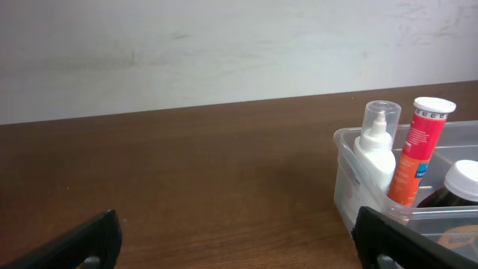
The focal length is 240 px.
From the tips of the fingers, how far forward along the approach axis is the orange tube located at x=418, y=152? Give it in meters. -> approximately 0.160 m
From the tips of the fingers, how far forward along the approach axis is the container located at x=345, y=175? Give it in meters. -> approximately 0.161 m
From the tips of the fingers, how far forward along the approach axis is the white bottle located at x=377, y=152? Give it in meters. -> approximately 0.139 m
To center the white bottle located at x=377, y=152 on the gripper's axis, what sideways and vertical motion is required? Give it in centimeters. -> 13.9 cm to the right, then 5.0 cm down
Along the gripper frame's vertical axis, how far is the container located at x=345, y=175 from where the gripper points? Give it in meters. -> 0.094 m down
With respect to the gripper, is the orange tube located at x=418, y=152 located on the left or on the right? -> right
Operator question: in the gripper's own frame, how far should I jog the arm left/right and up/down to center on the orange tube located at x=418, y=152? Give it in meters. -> 0.198 m to the right, then 0.062 m down
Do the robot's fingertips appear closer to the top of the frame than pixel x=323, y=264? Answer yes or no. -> yes
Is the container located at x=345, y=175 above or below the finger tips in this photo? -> above
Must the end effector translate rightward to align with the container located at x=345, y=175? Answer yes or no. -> yes
